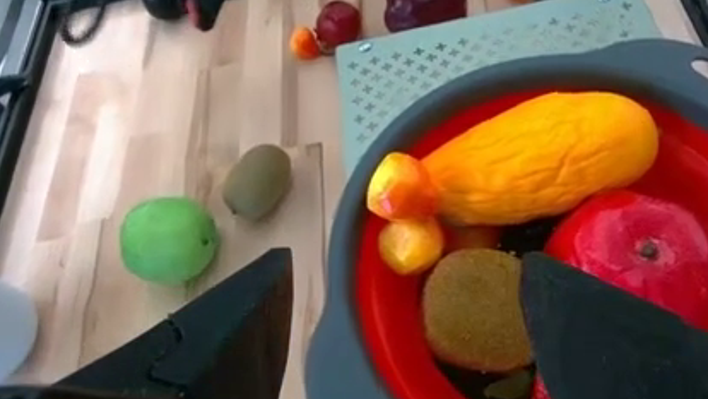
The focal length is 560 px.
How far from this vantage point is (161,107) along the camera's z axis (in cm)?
61.6

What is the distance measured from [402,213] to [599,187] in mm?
90

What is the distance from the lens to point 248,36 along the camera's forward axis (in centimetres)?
63.6

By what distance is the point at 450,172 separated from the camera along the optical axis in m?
0.26

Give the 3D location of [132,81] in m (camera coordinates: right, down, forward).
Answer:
(-0.260, -0.139, 0.646)

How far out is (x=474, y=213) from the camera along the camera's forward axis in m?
0.26

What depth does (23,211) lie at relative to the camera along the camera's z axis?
59.0 centimetres

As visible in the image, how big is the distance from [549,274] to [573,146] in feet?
0.53

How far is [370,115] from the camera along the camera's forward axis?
37.6 cm

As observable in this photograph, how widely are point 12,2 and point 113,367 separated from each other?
9.053 feet

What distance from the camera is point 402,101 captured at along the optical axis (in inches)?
14.79

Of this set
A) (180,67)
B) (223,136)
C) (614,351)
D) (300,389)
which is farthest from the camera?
(180,67)

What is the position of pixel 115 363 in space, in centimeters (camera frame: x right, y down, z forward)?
(-2.7, 1.9, 6.4)

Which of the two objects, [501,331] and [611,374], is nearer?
[611,374]

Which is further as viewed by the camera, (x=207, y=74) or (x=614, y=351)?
(x=207, y=74)

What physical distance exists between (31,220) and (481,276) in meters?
0.53

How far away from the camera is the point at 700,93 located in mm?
241

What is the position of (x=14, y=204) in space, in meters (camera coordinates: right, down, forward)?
(-0.366, 0.005, 0.596)

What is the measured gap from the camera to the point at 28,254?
562 mm

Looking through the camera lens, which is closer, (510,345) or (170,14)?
(510,345)

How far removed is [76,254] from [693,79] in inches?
21.10

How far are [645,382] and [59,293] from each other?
56.6cm

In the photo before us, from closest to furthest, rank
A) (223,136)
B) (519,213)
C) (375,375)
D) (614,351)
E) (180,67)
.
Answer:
(614,351), (375,375), (519,213), (223,136), (180,67)
